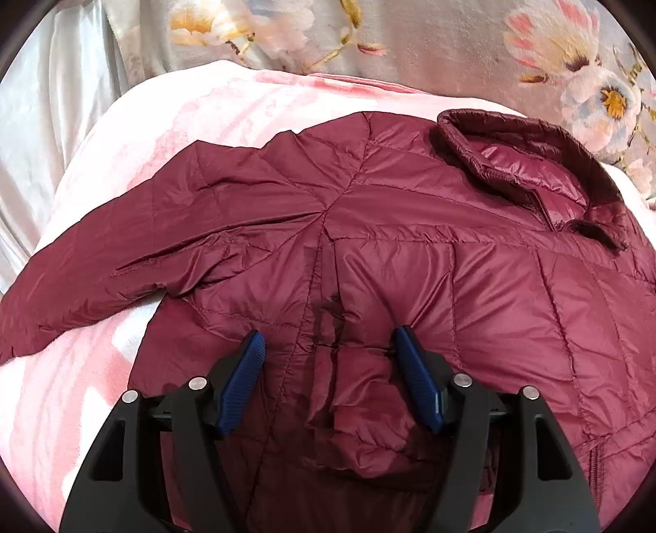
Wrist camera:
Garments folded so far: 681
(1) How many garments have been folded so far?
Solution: 681 garments
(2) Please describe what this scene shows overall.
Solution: A shiny maroon quilted jacket is spread out on pink and white bedding, with one sleeve stretched out to the left. Flower-printed fabric lies behind it. Two black grippers with coloured tips reach in from the bottom of the view.
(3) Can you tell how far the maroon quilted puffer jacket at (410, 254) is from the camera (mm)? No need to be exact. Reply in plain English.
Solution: 136 mm, roughly.
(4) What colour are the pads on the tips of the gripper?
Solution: The pads on the gripper tips are blue.
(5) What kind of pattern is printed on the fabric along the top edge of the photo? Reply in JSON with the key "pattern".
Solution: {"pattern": "floral"}
